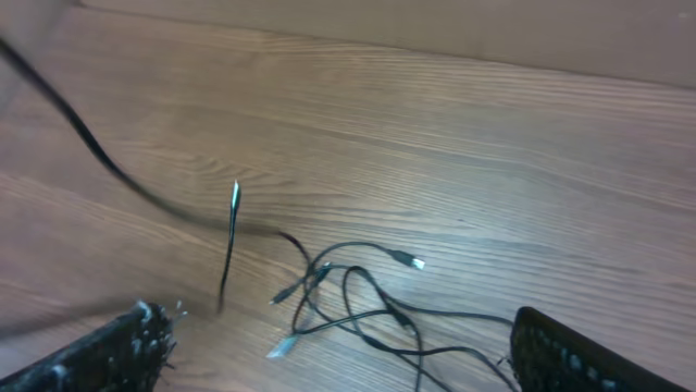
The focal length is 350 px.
- What about the small plug at 405,257, within 30 cm of the jaw tips? Reply YES or NO.
- NO
